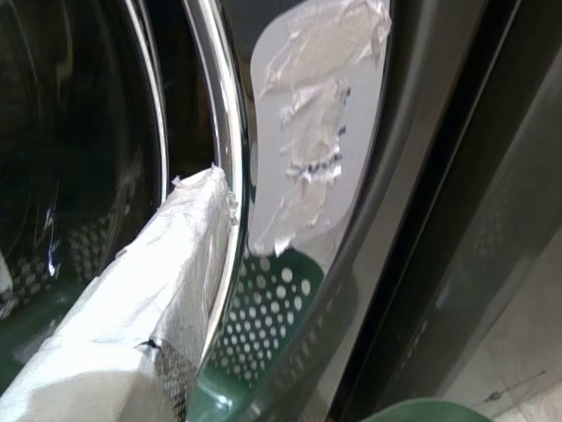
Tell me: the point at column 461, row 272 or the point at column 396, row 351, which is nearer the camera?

The point at column 461, row 272

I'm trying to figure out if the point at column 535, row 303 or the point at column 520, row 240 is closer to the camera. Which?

The point at column 520, row 240

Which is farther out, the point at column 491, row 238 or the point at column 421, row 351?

The point at column 421, row 351

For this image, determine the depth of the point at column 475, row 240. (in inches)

12.2in

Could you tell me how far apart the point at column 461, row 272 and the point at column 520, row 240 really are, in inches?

1.6in

